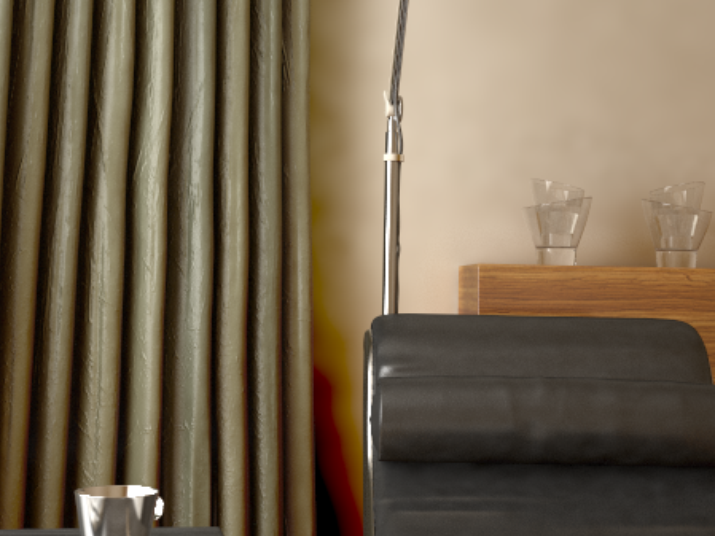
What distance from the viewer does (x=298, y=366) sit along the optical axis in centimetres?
311

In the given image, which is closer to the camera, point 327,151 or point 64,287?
point 64,287

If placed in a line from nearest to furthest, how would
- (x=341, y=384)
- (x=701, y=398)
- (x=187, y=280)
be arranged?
(x=701, y=398) → (x=187, y=280) → (x=341, y=384)

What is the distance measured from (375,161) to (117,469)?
974mm

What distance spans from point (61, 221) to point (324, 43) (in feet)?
3.00

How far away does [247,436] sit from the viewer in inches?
118

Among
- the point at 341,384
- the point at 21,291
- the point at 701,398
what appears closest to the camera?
the point at 701,398

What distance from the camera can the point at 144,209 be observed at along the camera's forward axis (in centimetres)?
286

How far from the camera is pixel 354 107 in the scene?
133 inches

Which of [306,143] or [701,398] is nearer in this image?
[701,398]

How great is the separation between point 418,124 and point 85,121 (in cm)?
92

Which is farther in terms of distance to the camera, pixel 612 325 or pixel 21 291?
pixel 21 291

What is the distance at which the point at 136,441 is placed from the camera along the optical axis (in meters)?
2.86

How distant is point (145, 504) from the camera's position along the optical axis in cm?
164

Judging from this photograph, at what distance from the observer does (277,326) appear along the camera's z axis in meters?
3.05

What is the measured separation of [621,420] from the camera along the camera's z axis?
2.16 metres

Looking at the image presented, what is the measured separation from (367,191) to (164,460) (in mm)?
839

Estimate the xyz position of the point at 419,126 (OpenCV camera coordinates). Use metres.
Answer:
(0.15, -0.34, 3.37)

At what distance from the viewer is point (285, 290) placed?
3115 millimetres

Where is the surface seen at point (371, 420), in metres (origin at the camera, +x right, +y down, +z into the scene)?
(0.02, 0.24, 2.20)

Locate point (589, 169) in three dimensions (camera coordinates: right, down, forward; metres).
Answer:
(0.56, -0.24, 3.38)

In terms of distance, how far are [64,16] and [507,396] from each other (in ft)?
3.96

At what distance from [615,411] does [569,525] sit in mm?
189
